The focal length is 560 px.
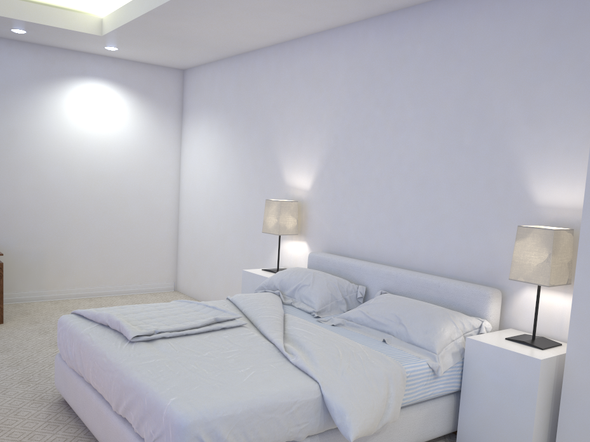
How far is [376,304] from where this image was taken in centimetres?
328

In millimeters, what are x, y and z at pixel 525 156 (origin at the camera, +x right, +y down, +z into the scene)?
(1236, -343, 3058)

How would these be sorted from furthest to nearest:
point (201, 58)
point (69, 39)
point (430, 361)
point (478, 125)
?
1. point (201, 58)
2. point (69, 39)
3. point (478, 125)
4. point (430, 361)

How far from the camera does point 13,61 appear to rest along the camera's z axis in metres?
5.27

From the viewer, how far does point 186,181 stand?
627 cm

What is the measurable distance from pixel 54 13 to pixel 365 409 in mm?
4134

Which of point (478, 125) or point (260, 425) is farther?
point (478, 125)

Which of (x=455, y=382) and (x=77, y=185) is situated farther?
(x=77, y=185)

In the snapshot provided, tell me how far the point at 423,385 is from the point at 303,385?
28.8 inches

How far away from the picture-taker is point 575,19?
286cm

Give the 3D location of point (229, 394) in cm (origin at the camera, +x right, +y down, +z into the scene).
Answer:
(-25, 67, 214)

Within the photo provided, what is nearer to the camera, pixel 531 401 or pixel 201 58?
pixel 531 401

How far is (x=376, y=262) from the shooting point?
3927 mm

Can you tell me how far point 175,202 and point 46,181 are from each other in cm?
141

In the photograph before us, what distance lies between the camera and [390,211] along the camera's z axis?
3828mm

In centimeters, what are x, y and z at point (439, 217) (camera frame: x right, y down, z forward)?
(90, -2, 350)

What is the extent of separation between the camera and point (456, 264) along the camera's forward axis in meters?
3.40

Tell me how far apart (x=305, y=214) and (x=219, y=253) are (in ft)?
4.78

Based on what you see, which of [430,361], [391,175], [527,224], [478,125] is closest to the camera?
[430,361]

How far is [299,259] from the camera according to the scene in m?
4.63

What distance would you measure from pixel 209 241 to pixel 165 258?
0.80m

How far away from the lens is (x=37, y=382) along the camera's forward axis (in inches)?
136

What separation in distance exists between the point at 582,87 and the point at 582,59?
0.46 feet
